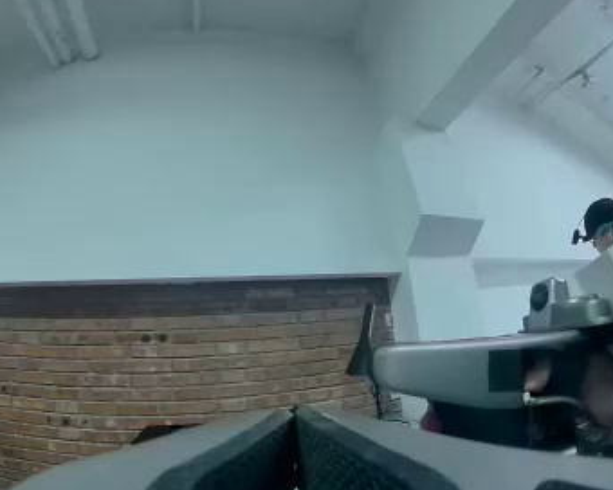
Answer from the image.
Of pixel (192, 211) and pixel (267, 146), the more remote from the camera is pixel (267, 146).
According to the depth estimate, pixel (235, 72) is 138 centimeters from the camera.
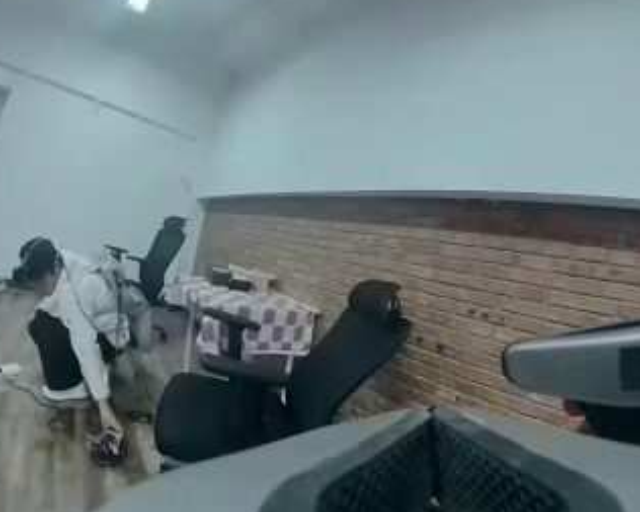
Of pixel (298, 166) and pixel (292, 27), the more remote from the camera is pixel (292, 27).
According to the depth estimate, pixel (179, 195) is 390 centimeters from the camera.
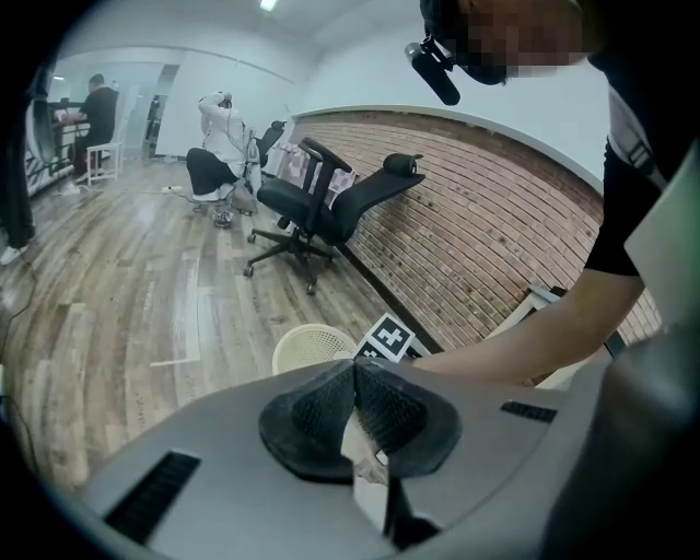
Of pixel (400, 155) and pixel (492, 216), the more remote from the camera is pixel (400, 155).
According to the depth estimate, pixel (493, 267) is 77 centimeters from the camera.
